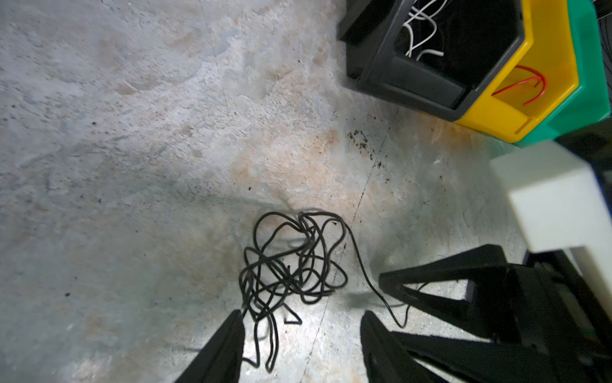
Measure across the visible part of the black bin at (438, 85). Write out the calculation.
Actual size ≈ 12.6 cm
Edge pixels: (346, 60), (507, 60)
Size in the image = 507 - 346 = 161 px
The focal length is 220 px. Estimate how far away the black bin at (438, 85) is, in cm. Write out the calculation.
Distance = focal length * actual size / size in the image = 220 * 12.6 / 161 = 17.2 cm
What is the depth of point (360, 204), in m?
0.181
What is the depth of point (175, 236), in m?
0.121
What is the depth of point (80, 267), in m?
0.103
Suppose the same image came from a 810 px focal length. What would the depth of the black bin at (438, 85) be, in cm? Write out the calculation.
Distance = focal length * actual size / size in the image = 810 * 12.6 / 161 = 63.4 cm
